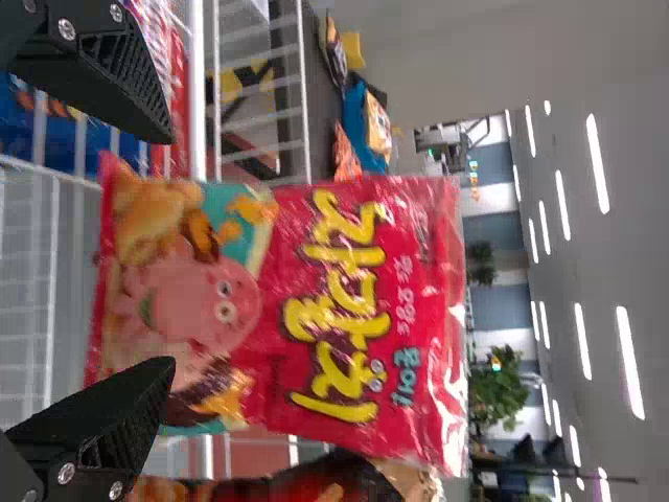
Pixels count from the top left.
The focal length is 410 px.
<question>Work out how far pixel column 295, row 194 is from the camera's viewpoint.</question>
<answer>23.7cm</answer>
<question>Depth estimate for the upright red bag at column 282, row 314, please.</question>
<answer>21.3cm</answer>
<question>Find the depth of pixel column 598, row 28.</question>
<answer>145.8cm</answer>
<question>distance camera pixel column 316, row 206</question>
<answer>23.4cm</answer>
